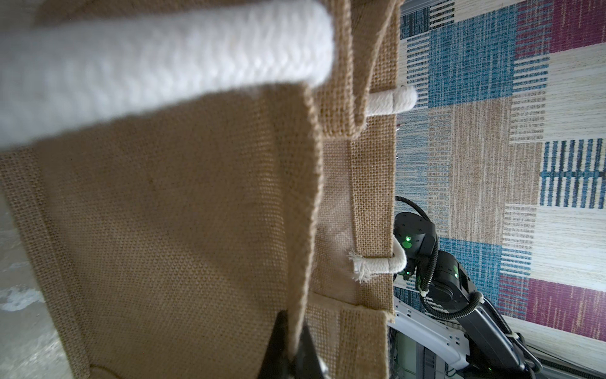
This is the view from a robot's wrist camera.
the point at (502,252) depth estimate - 0.644 m.
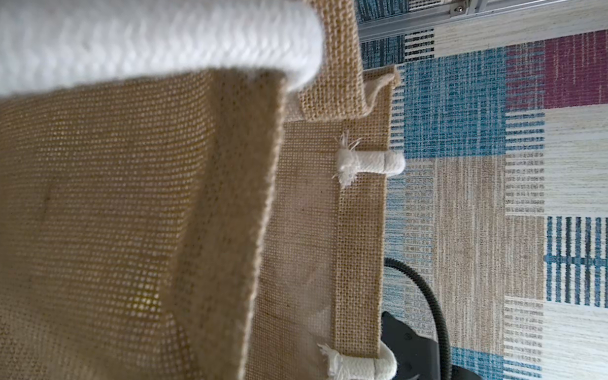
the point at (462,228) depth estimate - 0.817 m.
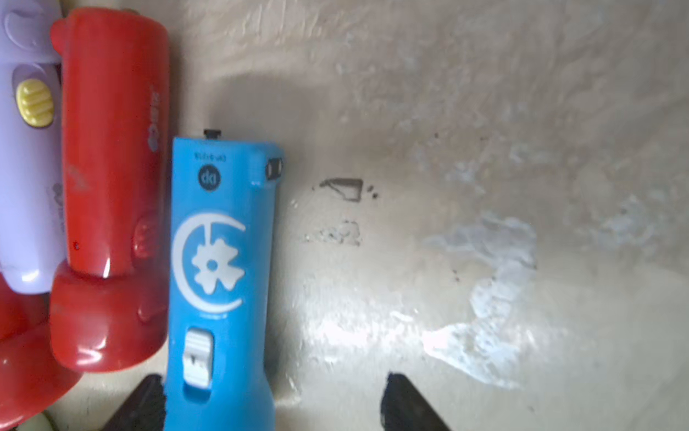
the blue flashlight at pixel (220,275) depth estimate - 0.119 m.
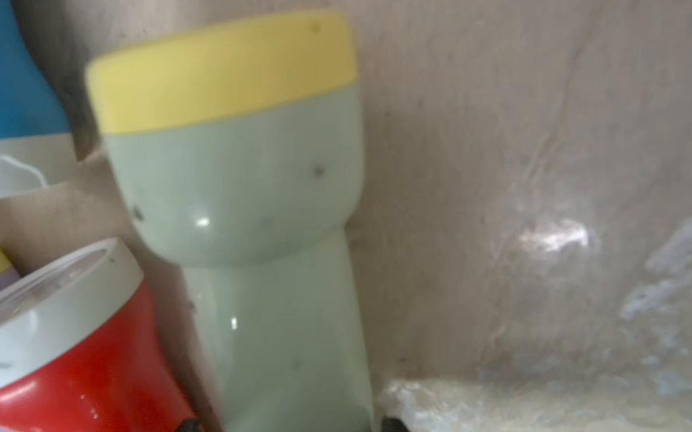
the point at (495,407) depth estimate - 0.111 m.
